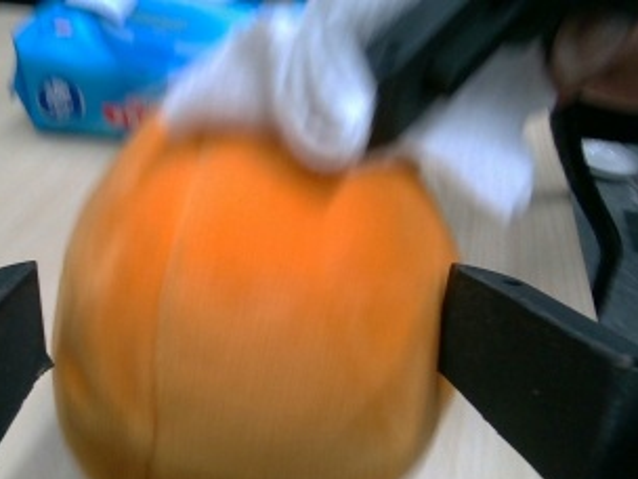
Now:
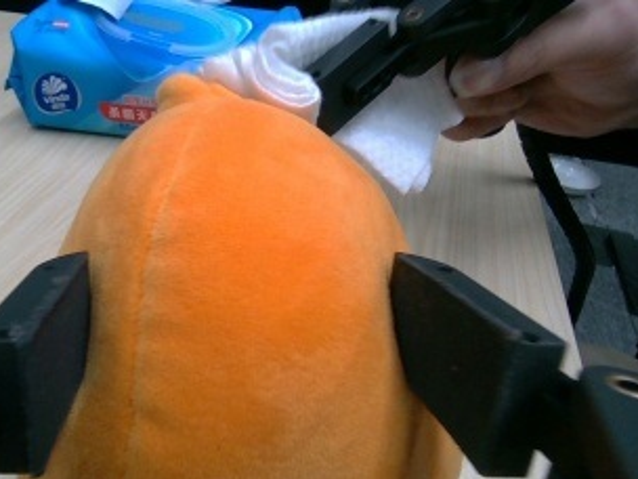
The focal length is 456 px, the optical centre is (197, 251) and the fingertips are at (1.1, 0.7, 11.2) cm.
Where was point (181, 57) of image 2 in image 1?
[187, 54]
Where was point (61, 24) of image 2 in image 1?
[64, 30]
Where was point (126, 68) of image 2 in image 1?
[129, 68]
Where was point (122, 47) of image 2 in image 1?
[125, 48]
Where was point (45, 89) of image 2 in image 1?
[48, 94]
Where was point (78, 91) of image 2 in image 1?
[81, 96]
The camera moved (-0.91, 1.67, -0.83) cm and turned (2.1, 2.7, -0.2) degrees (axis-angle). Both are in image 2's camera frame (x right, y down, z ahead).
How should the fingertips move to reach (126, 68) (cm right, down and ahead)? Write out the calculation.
In image 1: (129, 68)
Lens distortion: small
Without the rotation = (129, 68) rotated by (-2.1, -2.7, 0.2) degrees = (109, 85)
Parallax in x = 109 − 126 = -17 px
Pixels from centre = 109 − 197 = -88 px
Depth = (focal length × move right − pixels from centre × move ahead) ÷ parallax = (456 × (-0.91) − (-88) × (-0.83)) ÷ (-17) = (-414.96 − 73.04) ÷ (-17) = -488 ÷ (-17) = 28.7 cm
Right of the camera = (x − centre x) × depth ÷ focal length = (126 − 197) × 28.7 ÷ 456 = -4.5 cm
Down from the camera = (y − centre y) × depth ÷ focal length = (68 − 251) × 28.7 ÷ 456 = -11.5 cm
From the fingertips = (right, down, depth) − fingertips = (-4.5, -11.5, 28.7) − (1.1, 0.7, 11.2) = (-5.6, -12.2, 17.5) cm
If I closed now, would that point be between the fingertips? no
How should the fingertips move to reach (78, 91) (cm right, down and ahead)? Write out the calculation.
In image 1: (81, 96)
Lens distortion: small
Without the rotation = (81, 96) rotated by (-2.1, -2.7, 0.2) degrees = (60, 112)
Parallax in y = 112 − 91 = 21 px
Pixels from centre = 112 − 251 = -139 px
Depth = (focal length × move down − pixels from centre × move ahead) ÷ parallax = (456 × 1.67 − (-139) × (-0.83)) ÷ 21 = (761.52 − 115.37) ÷ 21 = 646.15 ÷ 21 = 30.8 cm
Right of the camera = (x − centre x) × depth ÷ focal length = (78 − 197) × 30.8 ÷ 456 = -8.0 cm
Down from the camera = (y − centre y) × depth ÷ focal length = (91 − 251) × 30.8 ÷ 456 = -10.8 cm
From the fingertips = (right, down, depth) − fingertips = (-8.0, -10.8, 30.8) − (1.1, 0.7, 11.2) = (-9.1, -11.5, 19.6) cm
If I closed now, would that point be between the fingertips? no
